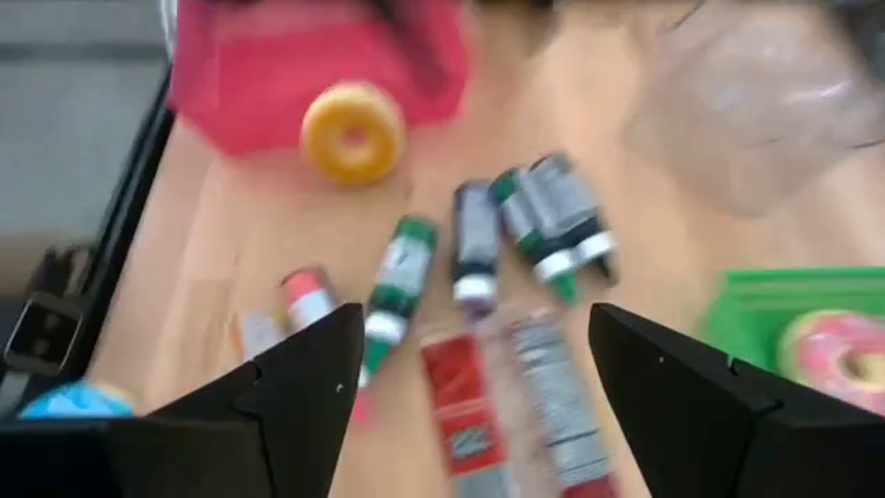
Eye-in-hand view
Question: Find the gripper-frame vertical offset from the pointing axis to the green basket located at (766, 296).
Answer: 3.6 inches down

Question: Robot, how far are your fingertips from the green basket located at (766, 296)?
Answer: 12.2 inches

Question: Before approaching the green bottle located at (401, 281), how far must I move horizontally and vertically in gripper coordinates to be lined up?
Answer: 1.5 inches left; 3.2 inches down

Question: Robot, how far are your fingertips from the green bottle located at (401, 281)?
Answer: 8.6 inches

